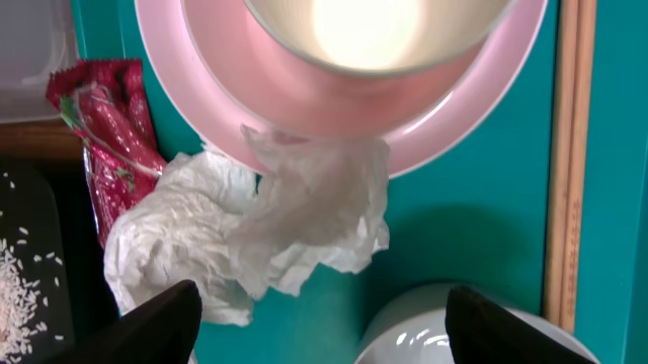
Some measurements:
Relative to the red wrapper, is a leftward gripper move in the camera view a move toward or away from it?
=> Toward
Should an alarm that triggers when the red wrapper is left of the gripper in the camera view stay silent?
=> No
